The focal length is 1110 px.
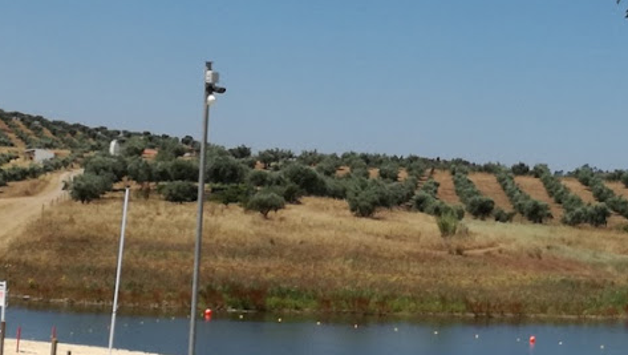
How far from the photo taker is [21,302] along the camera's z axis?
194 ft

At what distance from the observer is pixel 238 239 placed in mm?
75876

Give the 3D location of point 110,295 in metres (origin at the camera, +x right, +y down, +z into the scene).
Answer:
(-11.24, 6.54, 61.40)

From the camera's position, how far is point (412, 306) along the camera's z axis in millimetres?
64008

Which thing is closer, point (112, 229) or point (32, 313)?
point (32, 313)

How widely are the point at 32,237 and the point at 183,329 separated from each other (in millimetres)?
24184

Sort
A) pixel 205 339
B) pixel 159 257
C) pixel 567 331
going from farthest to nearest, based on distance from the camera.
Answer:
pixel 159 257 → pixel 567 331 → pixel 205 339

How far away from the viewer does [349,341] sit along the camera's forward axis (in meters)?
51.5

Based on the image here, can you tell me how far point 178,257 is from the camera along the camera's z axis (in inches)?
2758

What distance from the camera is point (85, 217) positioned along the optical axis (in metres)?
79.5

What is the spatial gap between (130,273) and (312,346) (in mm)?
19919

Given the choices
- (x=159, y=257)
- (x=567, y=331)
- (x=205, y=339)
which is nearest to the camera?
(x=205, y=339)

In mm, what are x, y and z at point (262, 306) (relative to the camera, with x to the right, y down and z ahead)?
(-2903, 7223, 62045)

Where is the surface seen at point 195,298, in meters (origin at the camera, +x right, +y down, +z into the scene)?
(-2.12, 2.17, 19.88)

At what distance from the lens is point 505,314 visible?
65.4 m

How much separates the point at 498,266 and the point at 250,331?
88.8 feet

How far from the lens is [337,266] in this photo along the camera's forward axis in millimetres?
70733

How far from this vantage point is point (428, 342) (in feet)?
172

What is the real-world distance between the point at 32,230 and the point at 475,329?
3233cm

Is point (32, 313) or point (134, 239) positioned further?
point (134, 239)

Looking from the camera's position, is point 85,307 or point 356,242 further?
point 356,242

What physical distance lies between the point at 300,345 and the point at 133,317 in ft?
36.5

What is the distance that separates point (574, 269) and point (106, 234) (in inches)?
1287
